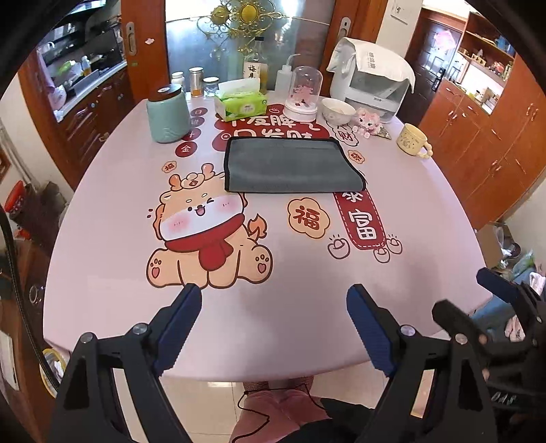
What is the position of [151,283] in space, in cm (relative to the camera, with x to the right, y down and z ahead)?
(-19.3, 8.4, 28.9)

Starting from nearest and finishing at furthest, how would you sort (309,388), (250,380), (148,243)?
(250,380) → (148,243) → (309,388)

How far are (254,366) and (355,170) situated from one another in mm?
444

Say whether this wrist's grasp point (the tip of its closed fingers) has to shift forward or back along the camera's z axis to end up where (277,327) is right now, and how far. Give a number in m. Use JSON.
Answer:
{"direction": "forward", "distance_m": 0.152}

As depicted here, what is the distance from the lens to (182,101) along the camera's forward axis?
1.325ft

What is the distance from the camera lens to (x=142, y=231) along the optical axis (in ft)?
1.089

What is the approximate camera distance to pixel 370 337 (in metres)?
0.081

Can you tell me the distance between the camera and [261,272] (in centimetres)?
32.3

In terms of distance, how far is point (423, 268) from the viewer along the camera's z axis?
0.358 meters

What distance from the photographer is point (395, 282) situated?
33.6cm

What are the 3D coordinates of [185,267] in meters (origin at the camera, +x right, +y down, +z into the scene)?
(-0.137, 0.058, 0.312)

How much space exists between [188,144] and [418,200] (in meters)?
0.619

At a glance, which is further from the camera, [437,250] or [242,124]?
[242,124]

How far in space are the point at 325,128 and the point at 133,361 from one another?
66.4 centimetres

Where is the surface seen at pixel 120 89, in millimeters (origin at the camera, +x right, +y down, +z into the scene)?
(-1354, -1271, 1174)

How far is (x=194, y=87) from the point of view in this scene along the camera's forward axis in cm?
58.9

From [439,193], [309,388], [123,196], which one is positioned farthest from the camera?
[309,388]

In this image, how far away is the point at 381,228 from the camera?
39.7cm

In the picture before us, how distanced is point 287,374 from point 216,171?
39.9cm

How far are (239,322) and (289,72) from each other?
754 millimetres

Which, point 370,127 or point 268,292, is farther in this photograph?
point 370,127

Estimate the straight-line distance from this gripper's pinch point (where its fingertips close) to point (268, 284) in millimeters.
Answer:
190

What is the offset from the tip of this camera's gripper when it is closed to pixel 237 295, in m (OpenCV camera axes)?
(-0.051, 0.062, 0.169)

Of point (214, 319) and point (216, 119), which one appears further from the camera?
point (216, 119)

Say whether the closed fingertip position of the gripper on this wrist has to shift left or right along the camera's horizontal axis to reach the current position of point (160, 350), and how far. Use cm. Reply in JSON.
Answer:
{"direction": "left", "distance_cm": 4.3}

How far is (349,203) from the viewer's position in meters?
0.418

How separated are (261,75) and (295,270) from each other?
65.8cm
